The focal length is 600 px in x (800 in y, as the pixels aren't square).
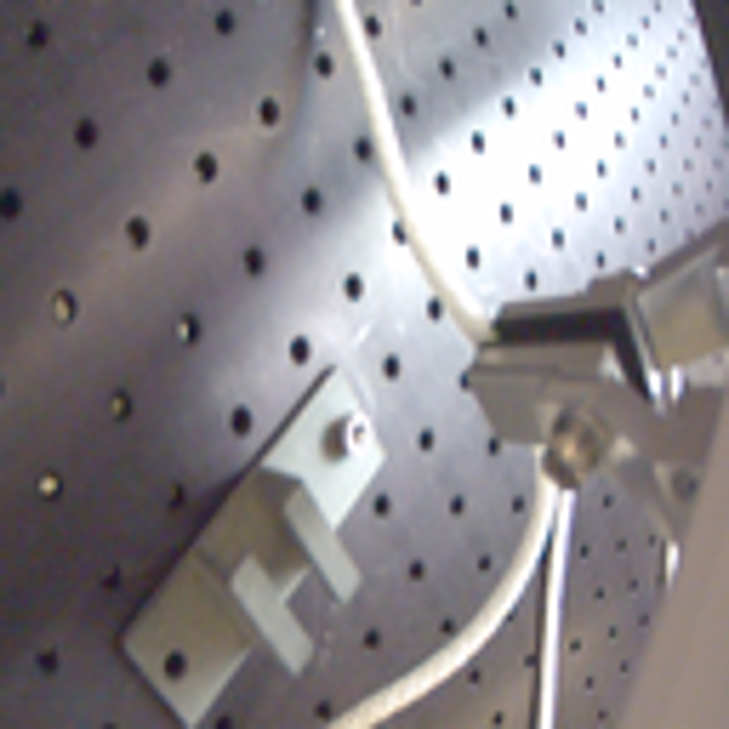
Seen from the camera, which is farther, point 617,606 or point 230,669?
point 617,606

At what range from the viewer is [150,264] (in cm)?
15.5

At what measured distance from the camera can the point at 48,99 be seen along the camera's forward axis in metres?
0.137

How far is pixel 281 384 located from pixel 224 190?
4.7 cm

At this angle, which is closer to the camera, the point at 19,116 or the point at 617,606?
the point at 19,116

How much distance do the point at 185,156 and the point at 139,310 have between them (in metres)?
0.035

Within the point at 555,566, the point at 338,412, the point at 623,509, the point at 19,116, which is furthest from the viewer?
the point at 623,509

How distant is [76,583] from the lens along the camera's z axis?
143 millimetres

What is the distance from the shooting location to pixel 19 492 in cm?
13.5

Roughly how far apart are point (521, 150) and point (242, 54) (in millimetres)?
127

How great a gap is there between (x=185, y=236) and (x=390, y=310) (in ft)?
0.241

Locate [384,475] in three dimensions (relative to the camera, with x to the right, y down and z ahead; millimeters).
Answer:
(5, 27, 203)

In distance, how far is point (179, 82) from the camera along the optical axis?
0.521ft

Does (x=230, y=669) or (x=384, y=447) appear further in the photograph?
(x=384, y=447)

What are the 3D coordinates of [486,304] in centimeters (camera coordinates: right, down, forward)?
(4.6, -1.9, 23.1)

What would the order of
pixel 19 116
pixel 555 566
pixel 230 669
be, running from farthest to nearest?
pixel 555 566
pixel 230 669
pixel 19 116

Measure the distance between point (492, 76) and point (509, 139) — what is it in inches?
0.83

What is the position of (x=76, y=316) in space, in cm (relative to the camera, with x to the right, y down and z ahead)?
(-7.6, -1.0, 14.4)

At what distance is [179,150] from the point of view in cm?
16.0

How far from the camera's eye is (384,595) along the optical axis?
203 mm

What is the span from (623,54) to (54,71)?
0.288 metres

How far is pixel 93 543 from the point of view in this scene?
146 millimetres

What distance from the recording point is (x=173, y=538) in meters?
0.160
